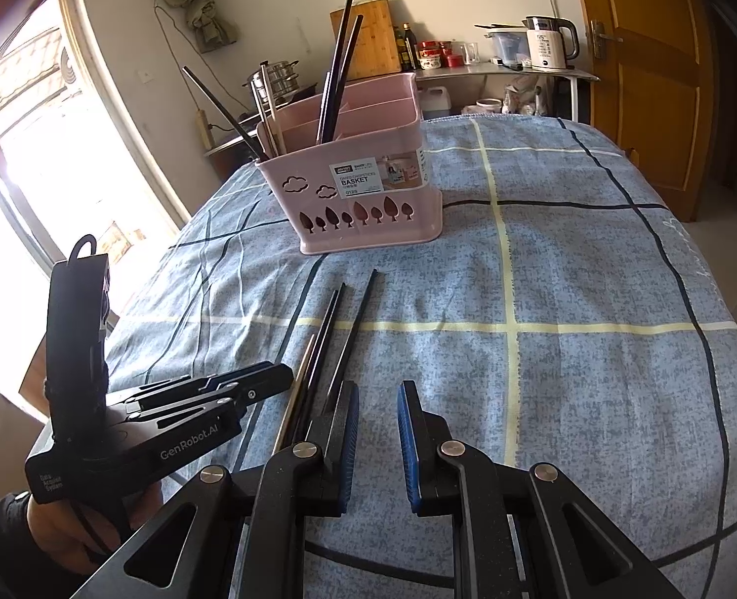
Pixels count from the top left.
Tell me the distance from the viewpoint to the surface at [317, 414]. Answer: 18.7 centimetres
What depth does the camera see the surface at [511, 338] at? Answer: 17.9 centimetres
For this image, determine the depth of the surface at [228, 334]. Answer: 26.4 centimetres
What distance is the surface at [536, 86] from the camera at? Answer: 101.1 centimetres
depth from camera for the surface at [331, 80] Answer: 17.4 centimetres
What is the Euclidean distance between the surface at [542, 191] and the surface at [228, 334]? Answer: 34.9 centimetres
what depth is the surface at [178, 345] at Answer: 27.7 centimetres
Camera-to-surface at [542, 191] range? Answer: 27.1 centimetres
